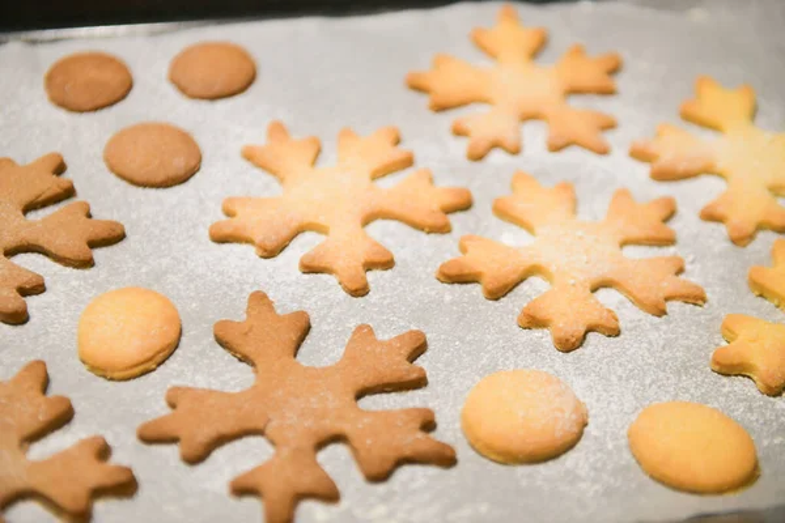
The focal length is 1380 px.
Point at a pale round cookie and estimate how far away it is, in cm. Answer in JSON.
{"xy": [692, 447], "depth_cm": 38.9}
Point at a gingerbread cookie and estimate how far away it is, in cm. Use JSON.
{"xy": [576, 260], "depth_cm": 43.3}
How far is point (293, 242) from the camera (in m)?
0.439
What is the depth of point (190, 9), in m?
0.506
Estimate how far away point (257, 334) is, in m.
0.407
